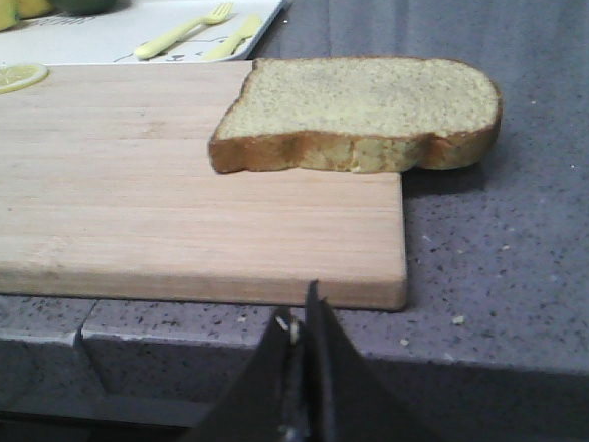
Operator: What distance is there between point column 402, row 105 and the bread located at column 362, row 111?
Robot: 0.021 meters
Operator: From where this photo was taken, how far away is point column 477, row 227?
A. 0.033 meters
B. 0.062 meters
C. 0.222 meters
D. 0.117 meters
Robot: C.
Operator: Tell me the distance between the camera and point column 337, row 242.
A. 0.101 meters
B. 0.197 meters
C. 0.385 meters
D. 0.052 meters
Robot: B.
Operator: Is point column 564, row 298 in front of point column 473, row 95, as seen from the camera?
A. No
B. Yes
Robot: B.
Operator: Please report how much more distance separates the camera from point column 565, row 103 than from point column 437, row 142.
A. 0.059 meters
B. 0.089 meters
Robot: B.
Operator: Let me know the depth of the bread located at column 362, row 111.
A. 0.121 meters
B. 0.253 meters
Robot: B.
